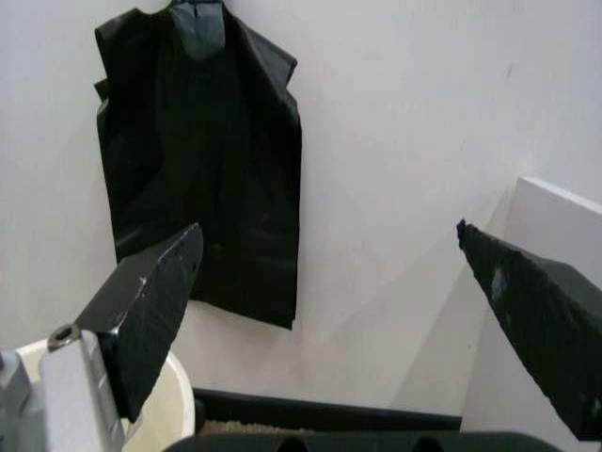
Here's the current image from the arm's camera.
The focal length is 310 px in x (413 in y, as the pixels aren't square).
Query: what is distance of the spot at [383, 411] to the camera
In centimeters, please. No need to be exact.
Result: 59
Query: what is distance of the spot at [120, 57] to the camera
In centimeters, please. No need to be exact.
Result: 38
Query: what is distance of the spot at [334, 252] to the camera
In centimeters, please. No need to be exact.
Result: 49
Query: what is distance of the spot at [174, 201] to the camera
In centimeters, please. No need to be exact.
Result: 48
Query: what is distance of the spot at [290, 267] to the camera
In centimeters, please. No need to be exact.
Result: 49
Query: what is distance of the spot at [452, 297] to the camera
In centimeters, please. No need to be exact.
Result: 50
